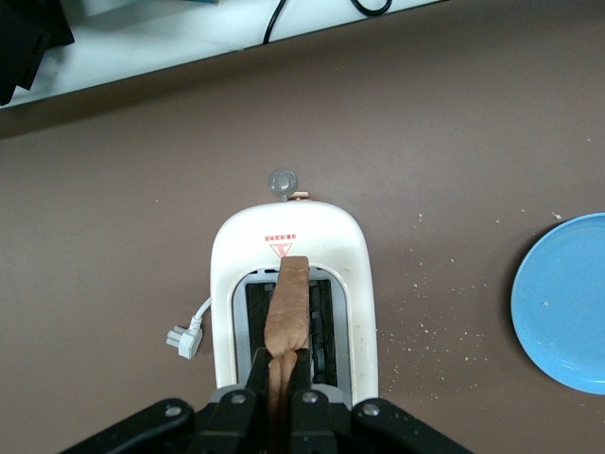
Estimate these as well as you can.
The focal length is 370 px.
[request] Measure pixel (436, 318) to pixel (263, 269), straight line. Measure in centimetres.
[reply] Looks like 25 cm.
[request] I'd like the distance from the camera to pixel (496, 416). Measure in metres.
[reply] Depth: 0.43 m.
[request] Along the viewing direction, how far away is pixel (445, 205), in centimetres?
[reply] It's 43 cm away.
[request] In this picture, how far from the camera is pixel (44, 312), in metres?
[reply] It's 0.47 m away.
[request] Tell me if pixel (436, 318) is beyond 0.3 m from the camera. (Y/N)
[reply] Y
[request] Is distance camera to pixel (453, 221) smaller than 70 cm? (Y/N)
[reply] Y
